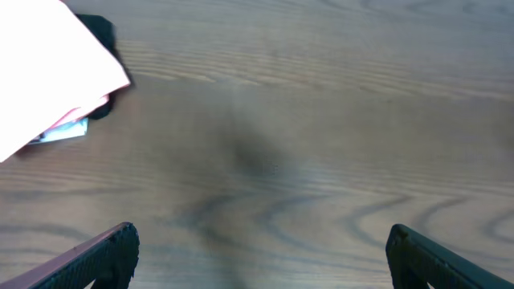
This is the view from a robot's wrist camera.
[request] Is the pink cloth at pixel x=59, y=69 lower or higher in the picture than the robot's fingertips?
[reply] Higher.
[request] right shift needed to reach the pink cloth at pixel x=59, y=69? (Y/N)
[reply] N
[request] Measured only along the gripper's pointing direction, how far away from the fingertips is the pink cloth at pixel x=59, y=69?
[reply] Approximately 278 millimetres.
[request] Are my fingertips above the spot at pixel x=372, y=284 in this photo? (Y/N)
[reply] Y.
